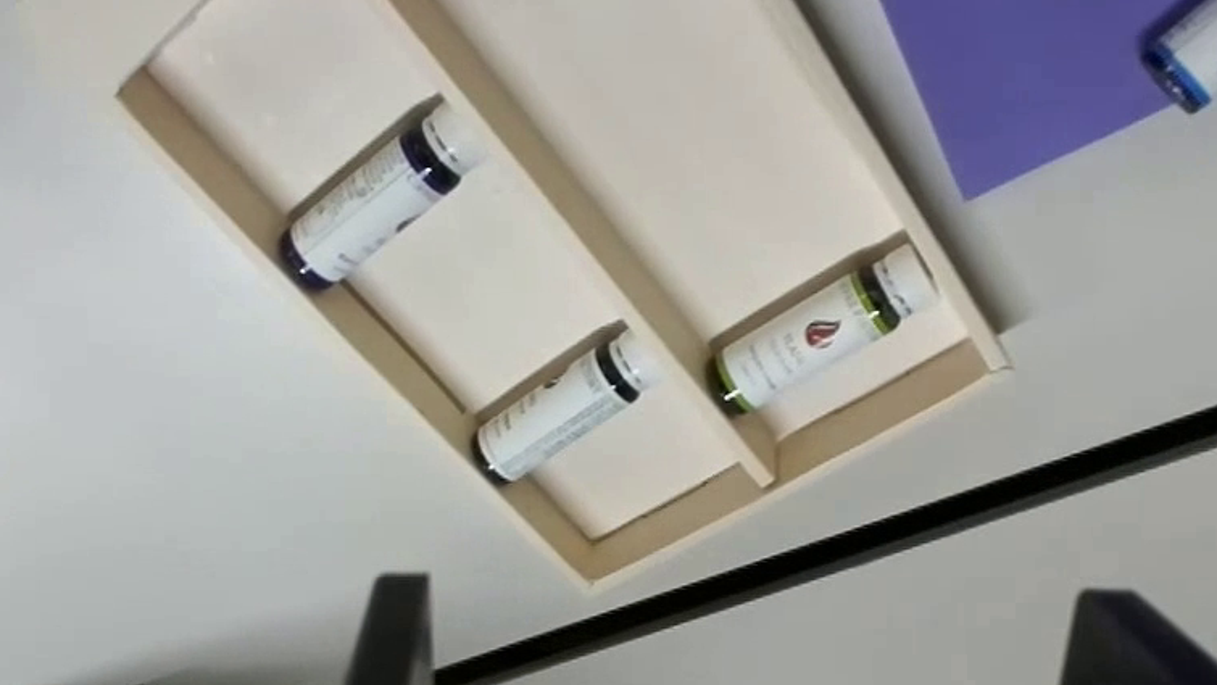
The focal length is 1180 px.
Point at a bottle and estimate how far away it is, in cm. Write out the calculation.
Location: (415, 170)
Edges: (290, 271), (468, 127)
Apparent size = √((468 − 290)² + (271 − 127)²) = 229 px
Physical size ≈ 7.9 cm
Distance = focal length × physical size / apparent size = 1180 × 7.9 / 229 = 40.7 cm
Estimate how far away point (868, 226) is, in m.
0.394
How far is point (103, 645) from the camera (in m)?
0.544
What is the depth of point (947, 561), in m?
0.481
